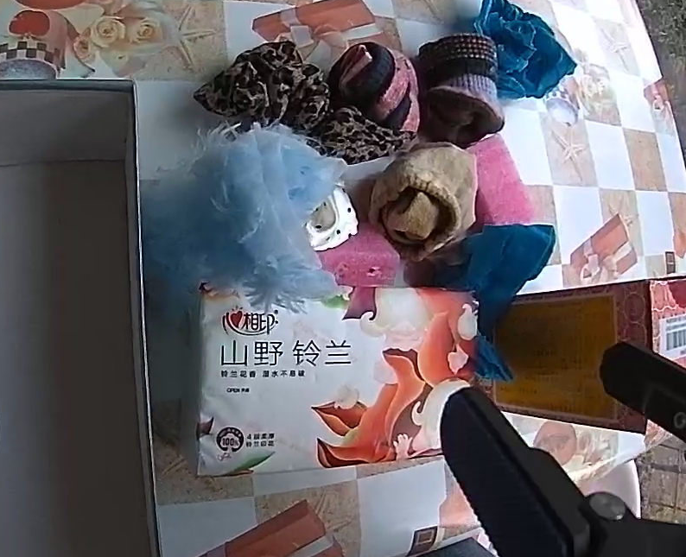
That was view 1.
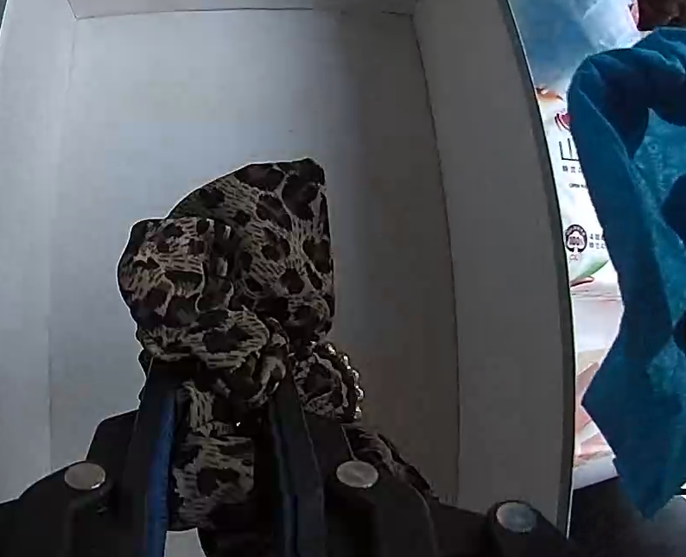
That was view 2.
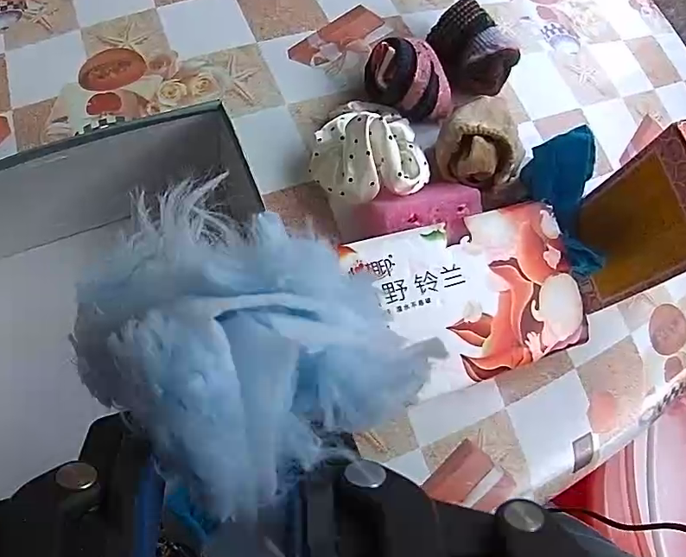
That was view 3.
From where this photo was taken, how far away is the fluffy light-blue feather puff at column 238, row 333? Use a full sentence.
Seen from the camera, the fluffy light-blue feather puff at column 238, row 333 lies at a depth of 8.5 cm.

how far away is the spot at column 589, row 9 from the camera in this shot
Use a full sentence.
In this image, the depth of the spot at column 589, row 9 is roughly 48.6 cm.

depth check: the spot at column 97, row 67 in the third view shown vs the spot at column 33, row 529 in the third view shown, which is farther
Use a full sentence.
Checking the spot at column 97, row 67 in the third view shown against the spot at column 33, row 529 in the third view shown, the farther from the camera turns out to be the spot at column 97, row 67 in the third view shown.

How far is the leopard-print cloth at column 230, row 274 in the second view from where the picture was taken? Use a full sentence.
The camera depth at the leopard-print cloth at column 230, row 274 in the second view is 11.8 cm.

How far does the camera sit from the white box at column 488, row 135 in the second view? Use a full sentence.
The white box at column 488, row 135 in the second view lies at roughly 22.0 cm from the camera.

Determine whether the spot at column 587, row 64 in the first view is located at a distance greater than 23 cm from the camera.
Yes

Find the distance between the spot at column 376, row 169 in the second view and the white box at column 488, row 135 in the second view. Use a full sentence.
A string stretched from the spot at column 376, row 169 in the second view to the white box at column 488, row 135 in the second view would measure 6.9 cm.

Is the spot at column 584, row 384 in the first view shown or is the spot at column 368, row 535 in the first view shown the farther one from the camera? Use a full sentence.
Of the spot at column 584, row 384 in the first view shown and the spot at column 368, row 535 in the first view shown, the one with the larger depth is the spot at column 368, row 535 in the first view shown.

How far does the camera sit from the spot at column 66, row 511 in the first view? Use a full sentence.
Measured from the camera, the spot at column 66, row 511 in the first view is 24.7 cm away.

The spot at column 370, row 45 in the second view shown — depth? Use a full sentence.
Seen from the camera, the spot at column 370, row 45 in the second view shown lies at a depth of 28.1 cm.

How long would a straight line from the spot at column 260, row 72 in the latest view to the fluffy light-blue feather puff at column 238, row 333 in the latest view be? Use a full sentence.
The distance from the spot at column 260, row 72 in the latest view to the fluffy light-blue feather puff at column 238, row 333 in the latest view is 33.5 cm.

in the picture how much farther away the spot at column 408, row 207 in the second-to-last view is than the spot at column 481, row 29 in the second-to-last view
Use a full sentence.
The spot at column 408, row 207 in the second-to-last view sits deeper in the scene than the spot at column 481, row 29 in the second-to-last view, by 6.1 cm.

